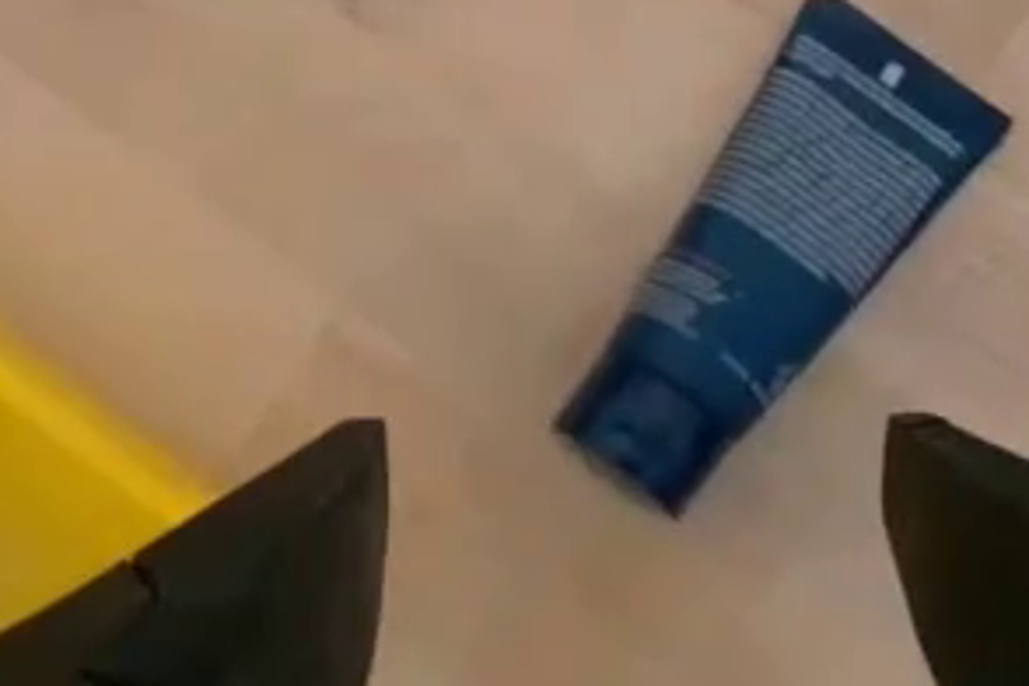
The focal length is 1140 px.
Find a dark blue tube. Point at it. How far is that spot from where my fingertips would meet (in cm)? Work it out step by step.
Where the fingertips would meet: at (634, 463), depth: about 10.9 cm
Dark blue tube: at (775, 236), depth: about 20.6 cm
Ahead = object depth - fingertip depth = 20.6 - 10.9 = 9.7 cm
Right of the fingertips: about 3.5 cm
Down from the fingertips: about -2.5 cm
Total distance = sqrt(ahead^2 + right^2 + down^2) = sqrt(9.7^2 + 3.5^2 + (-2.5)^2) = 10.6 cm
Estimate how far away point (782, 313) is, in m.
0.202
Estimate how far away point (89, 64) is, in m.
0.232
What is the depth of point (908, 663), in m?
0.211
